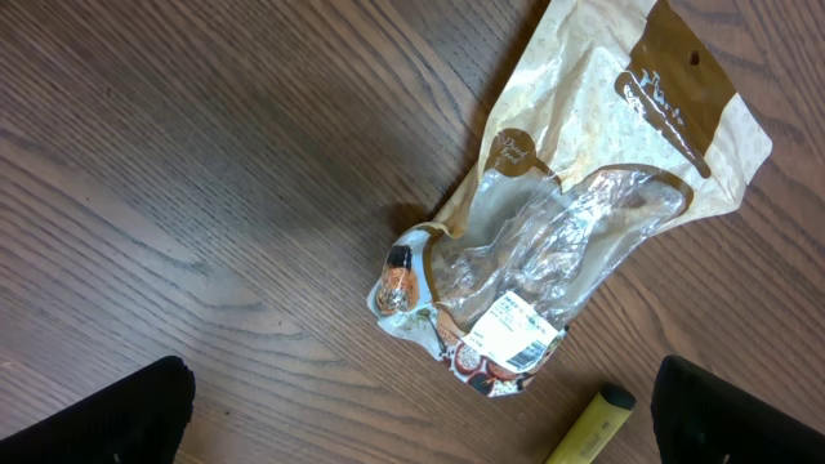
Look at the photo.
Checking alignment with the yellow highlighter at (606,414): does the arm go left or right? Pretty sure it's right.
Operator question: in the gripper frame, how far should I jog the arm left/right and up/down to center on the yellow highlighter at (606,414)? You'd move 13.1cm right and 16.1cm down.
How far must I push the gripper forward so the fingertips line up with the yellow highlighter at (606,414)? 12.8cm ahead.
